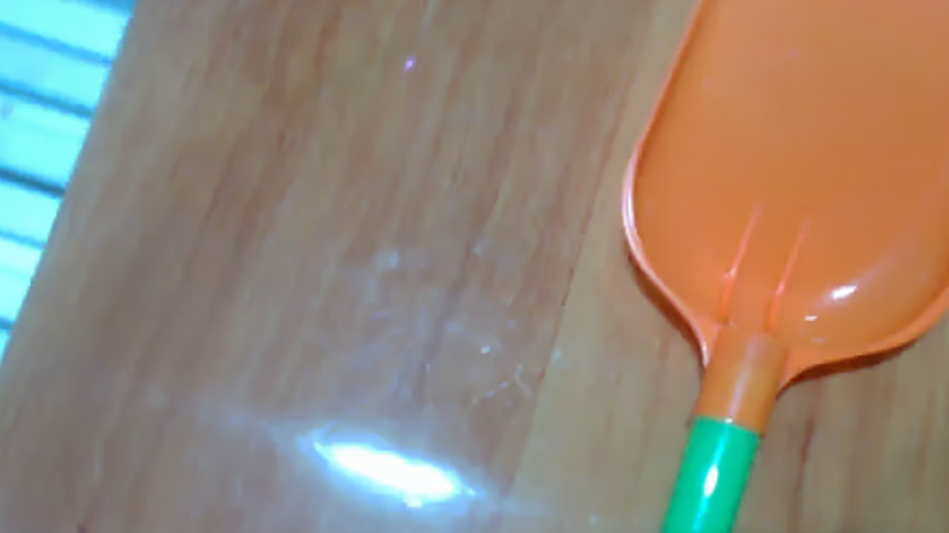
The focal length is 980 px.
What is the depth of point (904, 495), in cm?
28.4
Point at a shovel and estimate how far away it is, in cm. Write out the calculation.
Pixel: (811, 172)
Opposite edges: (626, 233), (934, 321)
Apparent span = √((934 - 626)² + (321 - 233)²) = 320 px
True span ≈ 8.8 cm
Depth = focal length × true span / apparent span = 980 × 8.8 / 320 = 26.9 cm
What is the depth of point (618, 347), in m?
0.295
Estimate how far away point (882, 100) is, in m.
0.290
